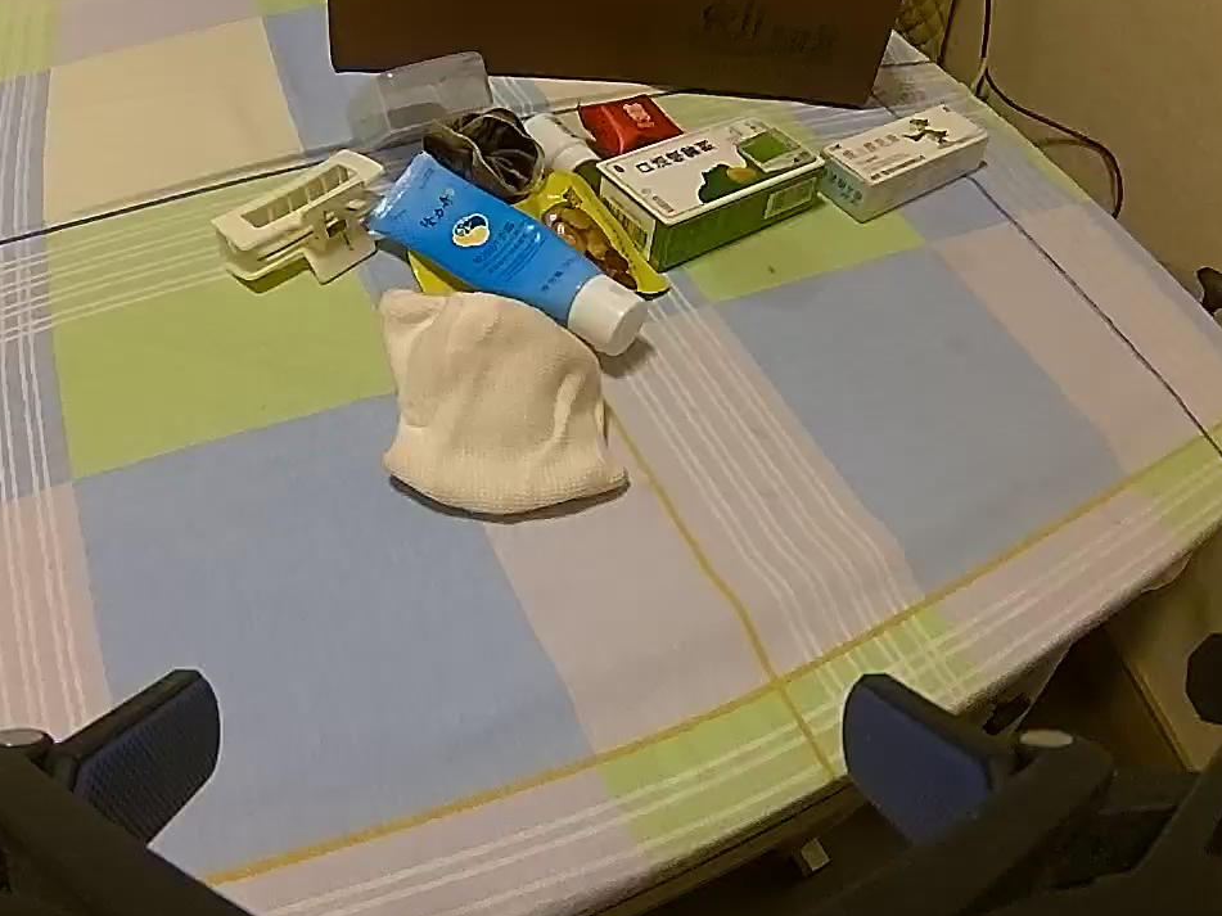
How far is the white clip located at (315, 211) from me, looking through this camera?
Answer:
Around 42.1 cm
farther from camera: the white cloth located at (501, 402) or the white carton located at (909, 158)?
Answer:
The white carton
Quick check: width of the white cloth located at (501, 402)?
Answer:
Around 7.7 cm
